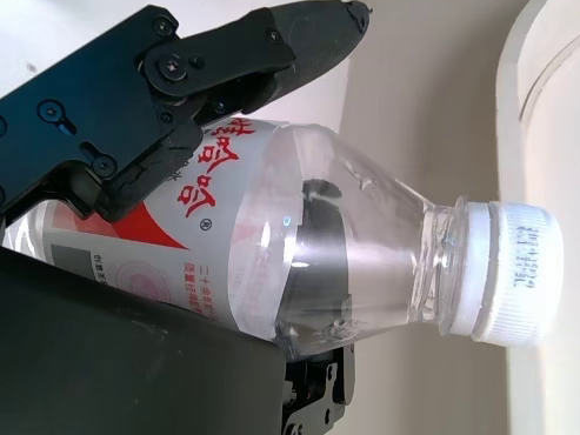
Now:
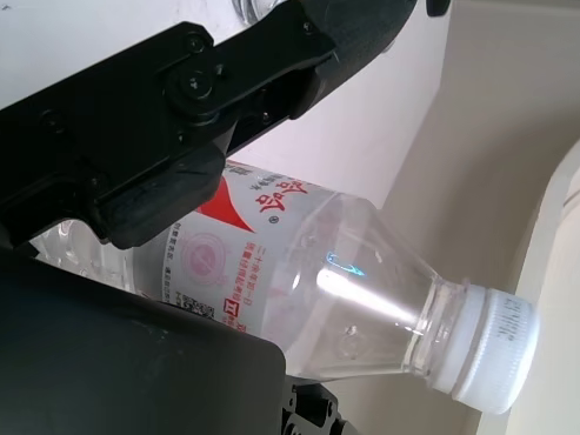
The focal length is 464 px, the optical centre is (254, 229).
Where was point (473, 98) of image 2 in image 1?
[394, 24]
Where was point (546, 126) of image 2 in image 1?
[475, 24]
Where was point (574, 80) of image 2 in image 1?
out of view
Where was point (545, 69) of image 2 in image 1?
out of view
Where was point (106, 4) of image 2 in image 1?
out of view
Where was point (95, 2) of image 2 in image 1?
out of view
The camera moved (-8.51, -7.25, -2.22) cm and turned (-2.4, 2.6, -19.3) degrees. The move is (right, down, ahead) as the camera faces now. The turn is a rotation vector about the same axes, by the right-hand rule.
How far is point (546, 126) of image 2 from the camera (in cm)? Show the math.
Same point in image 1: (475, 24)
Lens distortion: small
Corrected for the turn = (475, 24) rotated by (2.4, -2.6, 19.3) degrees = (511, 87)
Parallax in y = 87 - 126 = -39 px
Pixels from centre = 87 - 229 = -142 px
Depth = (focal length * move down - pixels from centre * move ahead) / parallax = (464 * (-7.25) - (-142) * (-2.22)) / (-39) = (-3364 - 315.24) / (-39) = -3679.24 / (-39) = 94.3 cm
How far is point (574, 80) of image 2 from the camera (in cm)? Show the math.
Same point in image 1: out of view, so can't triangulate
Depth ≈ 96.3 cm
